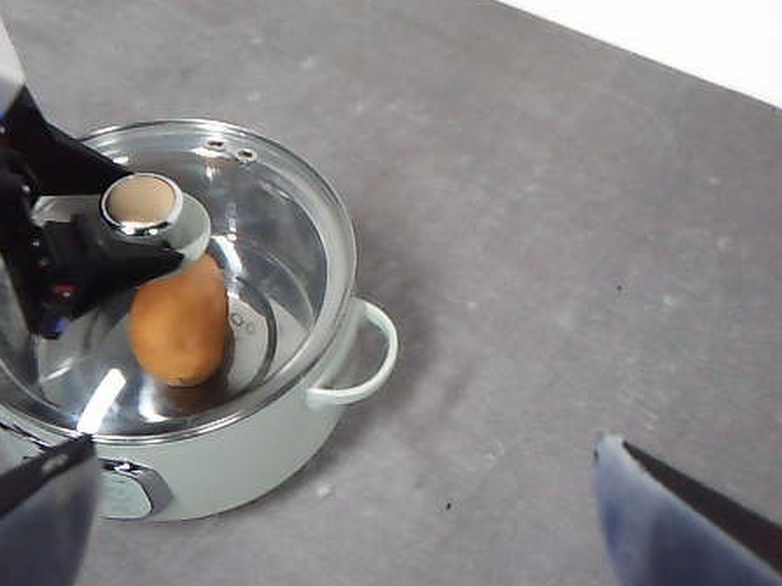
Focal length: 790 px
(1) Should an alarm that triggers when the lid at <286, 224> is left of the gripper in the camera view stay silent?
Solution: no
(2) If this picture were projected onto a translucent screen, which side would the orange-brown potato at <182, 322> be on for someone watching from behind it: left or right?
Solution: right
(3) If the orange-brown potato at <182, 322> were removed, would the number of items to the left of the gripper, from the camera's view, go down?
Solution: yes
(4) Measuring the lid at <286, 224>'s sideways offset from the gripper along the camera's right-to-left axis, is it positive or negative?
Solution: positive
